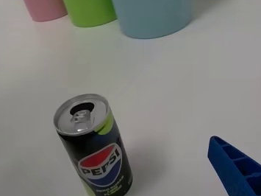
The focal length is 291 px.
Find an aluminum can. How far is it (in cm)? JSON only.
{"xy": [95, 150], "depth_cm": 24.7}
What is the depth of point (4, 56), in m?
0.655
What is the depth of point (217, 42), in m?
0.475
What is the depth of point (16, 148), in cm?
39.2
